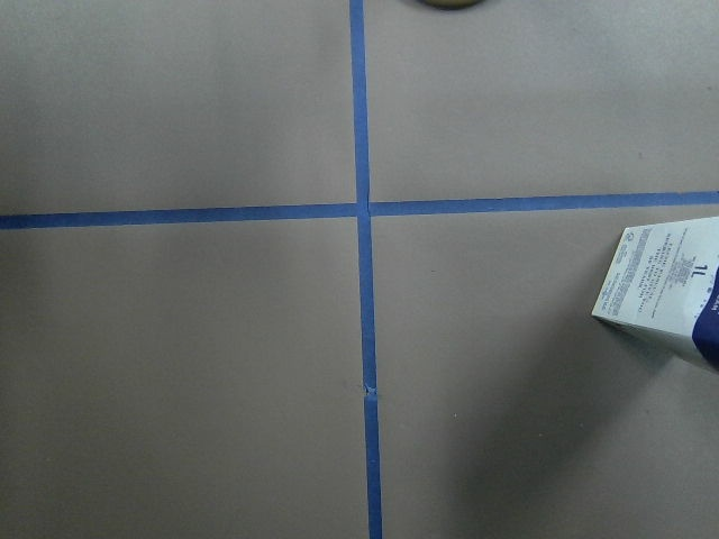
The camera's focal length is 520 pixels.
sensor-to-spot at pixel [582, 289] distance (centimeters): 39
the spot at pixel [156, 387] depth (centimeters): 38
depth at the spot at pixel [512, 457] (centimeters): 39
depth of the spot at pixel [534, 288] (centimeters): 39
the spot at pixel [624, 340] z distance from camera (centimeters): 39
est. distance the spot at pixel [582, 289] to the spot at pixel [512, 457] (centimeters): 14
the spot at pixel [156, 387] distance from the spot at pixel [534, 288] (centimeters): 29
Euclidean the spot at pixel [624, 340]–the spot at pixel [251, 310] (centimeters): 28
